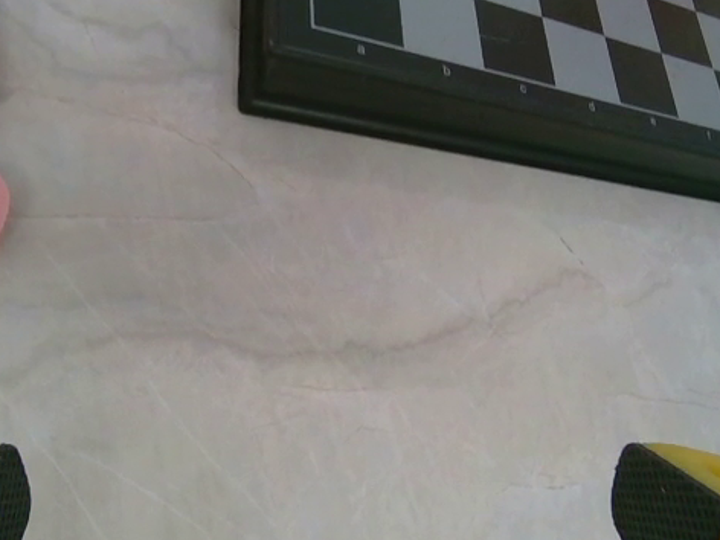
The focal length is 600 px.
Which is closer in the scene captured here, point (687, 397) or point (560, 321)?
point (560, 321)

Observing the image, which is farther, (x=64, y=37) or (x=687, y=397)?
(x=687, y=397)

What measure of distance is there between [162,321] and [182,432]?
3.9cm

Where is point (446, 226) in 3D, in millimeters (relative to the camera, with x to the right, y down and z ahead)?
(39, -20, 277)

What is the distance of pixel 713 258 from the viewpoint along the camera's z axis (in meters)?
0.354

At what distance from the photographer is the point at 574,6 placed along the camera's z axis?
0.996ft

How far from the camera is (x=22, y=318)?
0.188 meters

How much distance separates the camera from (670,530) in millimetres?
84

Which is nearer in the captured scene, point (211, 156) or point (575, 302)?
point (211, 156)

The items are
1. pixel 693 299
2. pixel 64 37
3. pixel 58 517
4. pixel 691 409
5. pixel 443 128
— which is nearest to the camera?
pixel 58 517

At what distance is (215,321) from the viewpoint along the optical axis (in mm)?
217

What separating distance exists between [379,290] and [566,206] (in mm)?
124

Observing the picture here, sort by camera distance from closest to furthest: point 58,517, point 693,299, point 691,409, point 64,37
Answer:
point 58,517
point 64,37
point 691,409
point 693,299

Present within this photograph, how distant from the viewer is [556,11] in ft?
0.971

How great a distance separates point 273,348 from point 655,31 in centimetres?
26.8

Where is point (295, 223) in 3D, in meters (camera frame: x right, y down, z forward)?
(-0.027, -0.019, 0.244)

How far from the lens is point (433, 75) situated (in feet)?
0.808

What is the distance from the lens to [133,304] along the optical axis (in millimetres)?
206

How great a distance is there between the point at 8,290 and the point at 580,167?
0.891 feet

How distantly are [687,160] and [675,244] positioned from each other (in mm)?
48

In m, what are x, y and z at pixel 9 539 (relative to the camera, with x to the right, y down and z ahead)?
(-0.052, 0.040, 0.086)

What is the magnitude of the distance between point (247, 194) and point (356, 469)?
0.372 feet

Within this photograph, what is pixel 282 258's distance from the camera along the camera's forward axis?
0.776 ft
